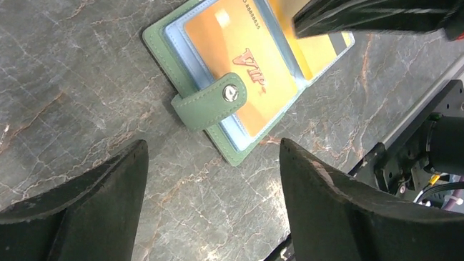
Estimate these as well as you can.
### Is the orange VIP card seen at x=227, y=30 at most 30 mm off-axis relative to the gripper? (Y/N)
Y

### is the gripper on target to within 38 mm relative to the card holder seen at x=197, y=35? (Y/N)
Y

